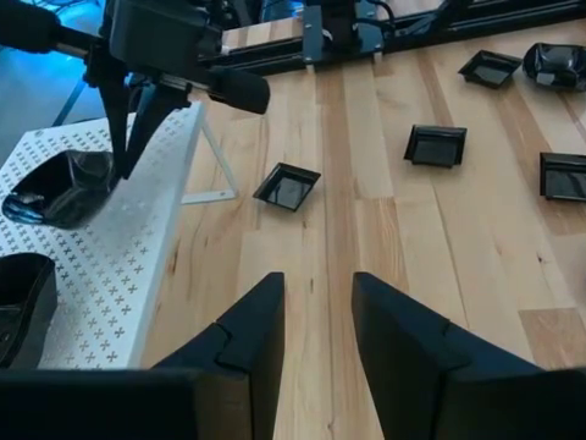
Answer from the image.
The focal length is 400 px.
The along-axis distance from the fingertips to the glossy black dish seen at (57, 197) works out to 0.184 metres.
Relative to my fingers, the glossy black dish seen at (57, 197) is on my left.
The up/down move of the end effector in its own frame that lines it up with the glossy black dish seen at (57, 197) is 0.026 metres down.
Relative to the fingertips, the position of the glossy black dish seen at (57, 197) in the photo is higher.
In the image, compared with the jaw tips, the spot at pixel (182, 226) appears higher.
